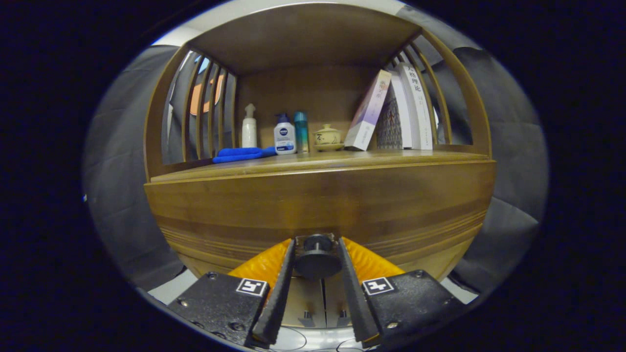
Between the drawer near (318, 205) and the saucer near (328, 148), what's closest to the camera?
the drawer
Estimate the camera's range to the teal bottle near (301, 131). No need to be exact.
around 44 cm
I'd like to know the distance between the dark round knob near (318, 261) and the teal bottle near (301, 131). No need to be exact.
around 40 cm
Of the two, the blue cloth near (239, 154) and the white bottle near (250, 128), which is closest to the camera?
the blue cloth
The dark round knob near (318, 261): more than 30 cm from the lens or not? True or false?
false
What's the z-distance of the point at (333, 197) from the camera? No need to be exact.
around 14 cm
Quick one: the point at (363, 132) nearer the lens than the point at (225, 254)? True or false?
false
